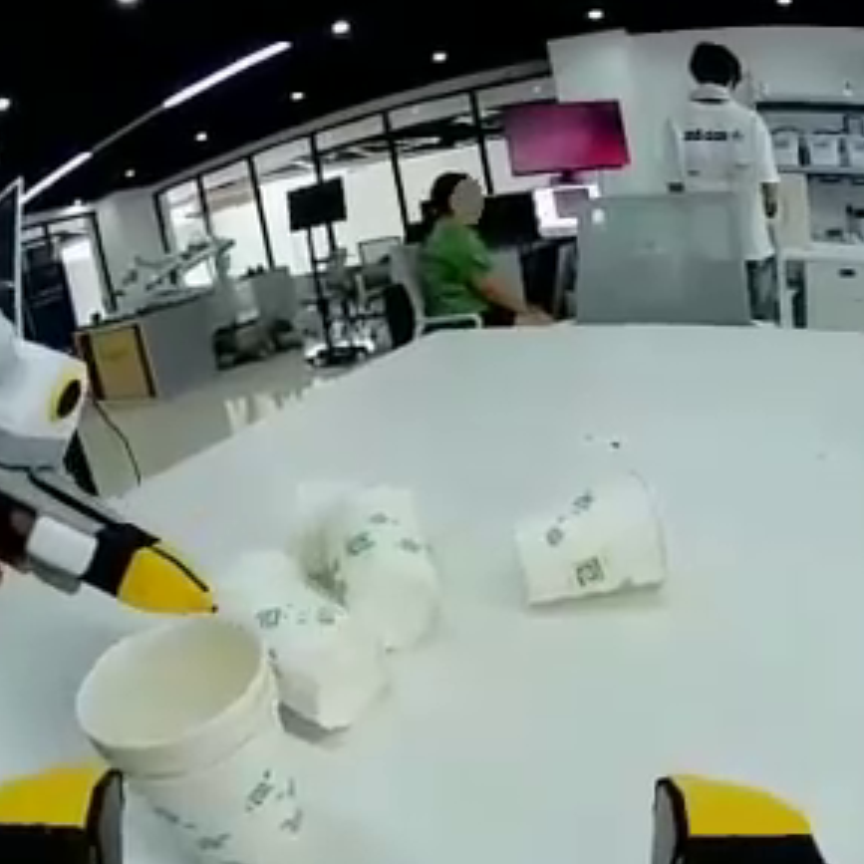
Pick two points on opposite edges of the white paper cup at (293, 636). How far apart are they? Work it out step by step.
Actual size ~ 10.0 cm
Edge pixels: (227, 570), (365, 707)
Size in the image = sqrt((365 - 227)**2 + (707 - 570)**2) = 194 px
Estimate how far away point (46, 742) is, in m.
0.318
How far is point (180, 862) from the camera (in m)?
0.233
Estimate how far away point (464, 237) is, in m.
2.465
